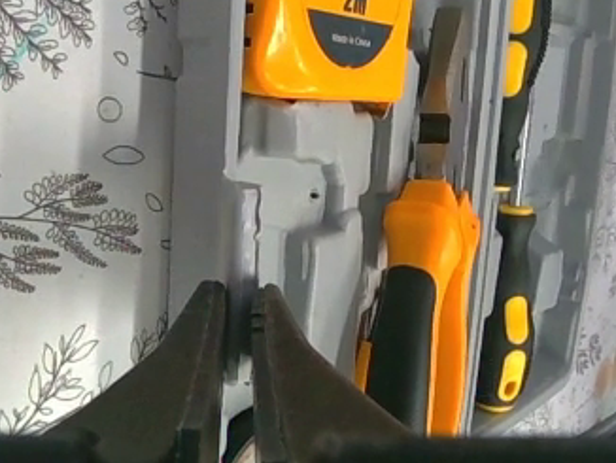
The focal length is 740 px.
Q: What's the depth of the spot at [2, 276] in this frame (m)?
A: 0.147 m
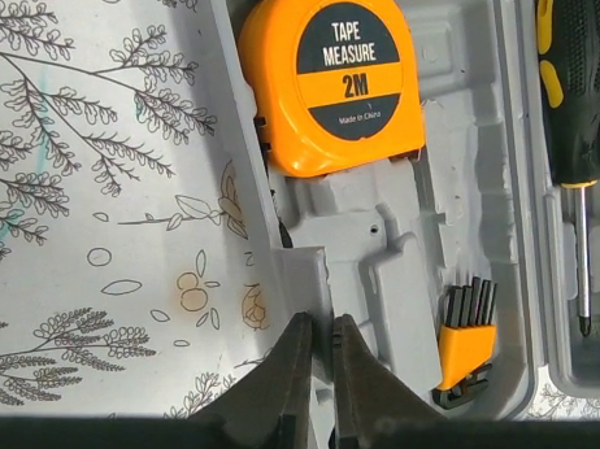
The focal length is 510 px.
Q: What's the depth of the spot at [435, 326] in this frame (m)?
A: 0.210 m
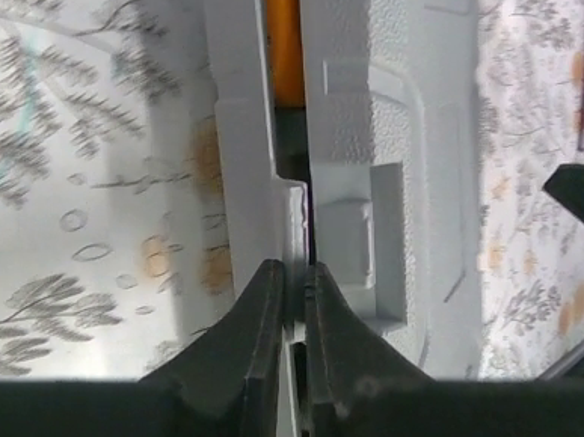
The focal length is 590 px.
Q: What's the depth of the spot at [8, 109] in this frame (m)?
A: 0.149 m
